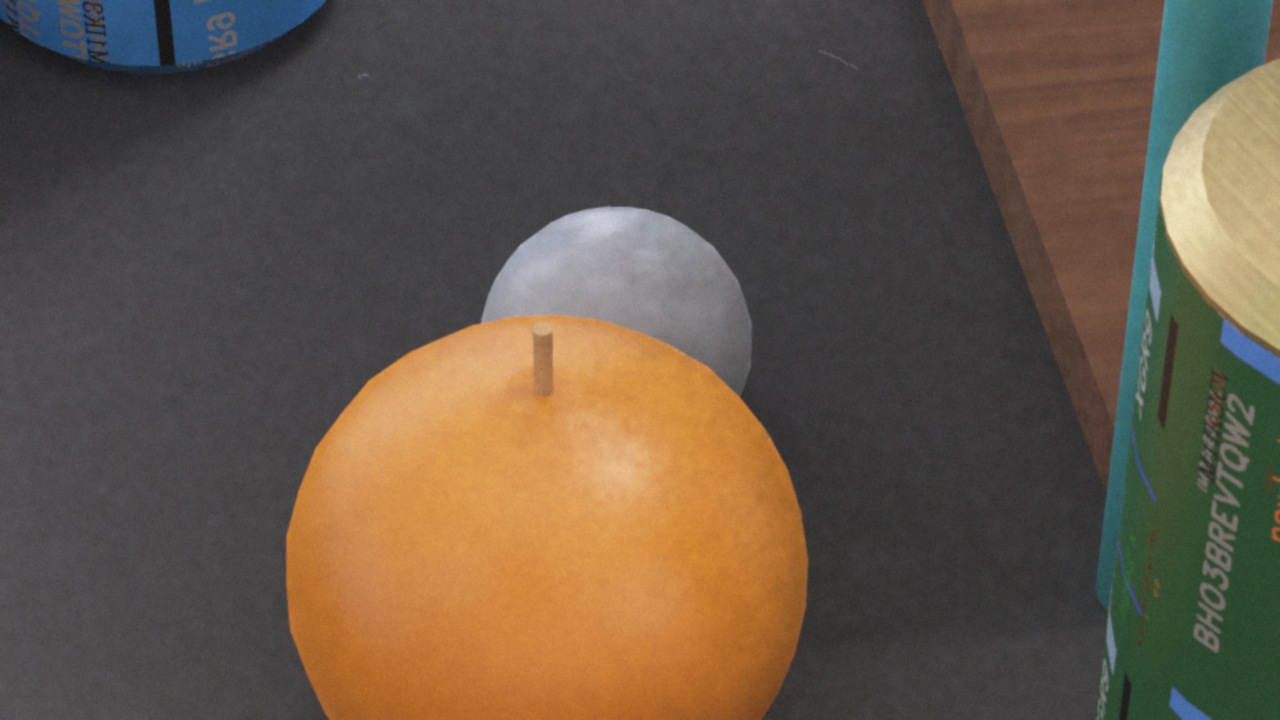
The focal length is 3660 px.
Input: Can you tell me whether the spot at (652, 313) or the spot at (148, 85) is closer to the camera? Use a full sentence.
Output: Comparing the spot at (652, 313) with the spot at (148, 85), the nearer to the camera is the spot at (652, 313).
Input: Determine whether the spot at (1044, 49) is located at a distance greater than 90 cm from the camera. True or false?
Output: false
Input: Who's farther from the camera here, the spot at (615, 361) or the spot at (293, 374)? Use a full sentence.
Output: Between the spot at (293, 374) and the spot at (615, 361), the one that lies farther from the camera is the spot at (293, 374).
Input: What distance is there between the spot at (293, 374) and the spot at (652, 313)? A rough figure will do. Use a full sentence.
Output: The distance from the spot at (293, 374) to the spot at (652, 313) is 7 cm.
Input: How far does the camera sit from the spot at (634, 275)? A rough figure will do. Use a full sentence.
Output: From the viewpoint of this photo, the spot at (634, 275) is 52 cm away.
